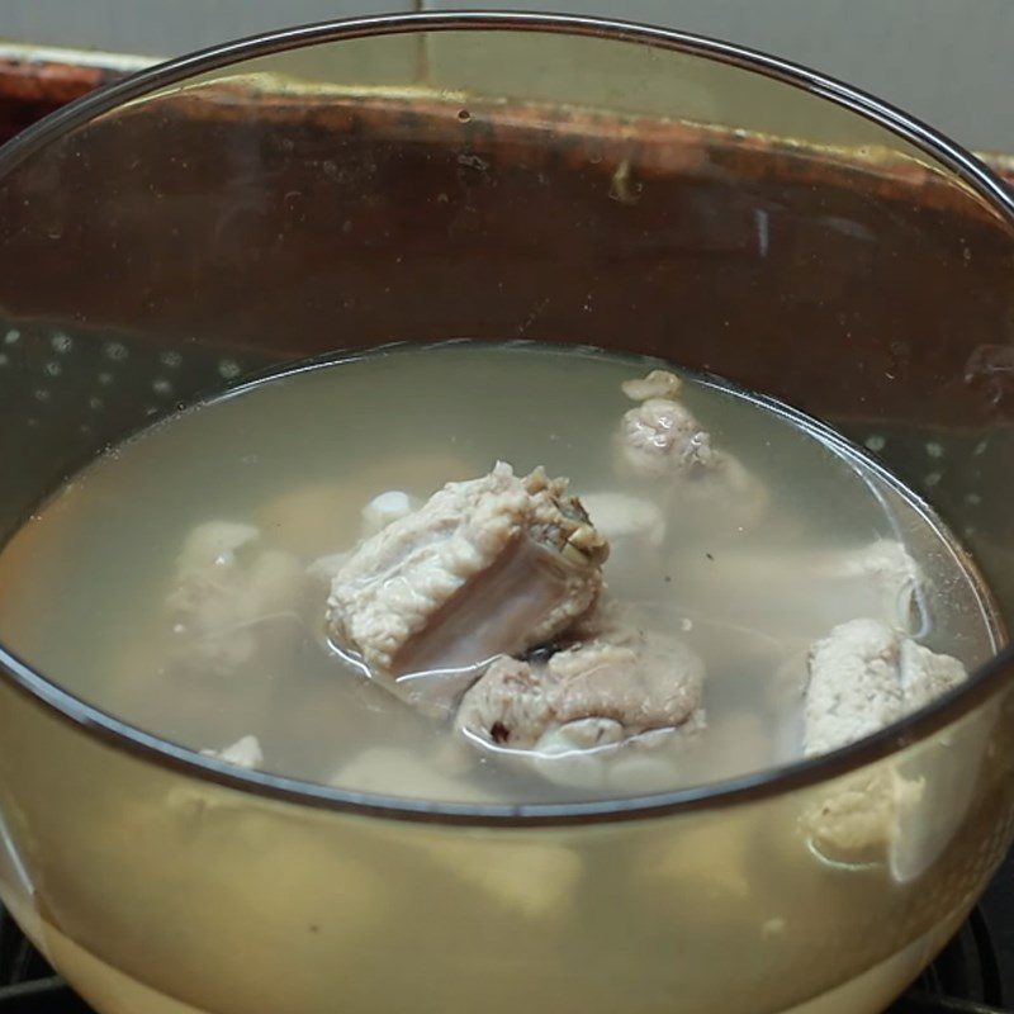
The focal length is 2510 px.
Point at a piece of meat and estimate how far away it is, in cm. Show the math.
Pixel: (468, 577)
Endpoints: (331, 633), (595, 529)
Size in pixels = √((595 - 331)² + (633 - 529)²) = 284 px
True size ≈ 5.7 cm
Depth = focal length × true size / size in pixels = 2510 × 5.7 / 284 = 50.4 cm
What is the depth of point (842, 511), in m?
0.575
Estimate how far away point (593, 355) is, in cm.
61.6
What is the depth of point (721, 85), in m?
0.573
